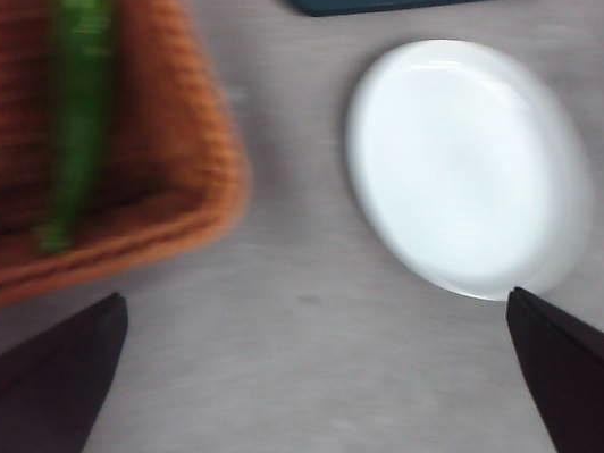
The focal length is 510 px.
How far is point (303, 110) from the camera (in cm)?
34.5
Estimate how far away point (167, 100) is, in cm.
26.7
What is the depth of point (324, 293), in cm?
32.1
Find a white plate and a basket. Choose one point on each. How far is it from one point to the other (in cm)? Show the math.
White plate: pixel (468, 169), depth: about 37.9 cm
Basket: pixel (170, 192), depth: about 27.4 cm
Difference across the image: about 18.9 cm
Depth difference = 37.9 - 27.4 = 10.5 cm
Distance = sqrt(difference across the image^2 + depth difference^2) = sqrt(18.9^2 + 10.5^2) = 21.6 cm
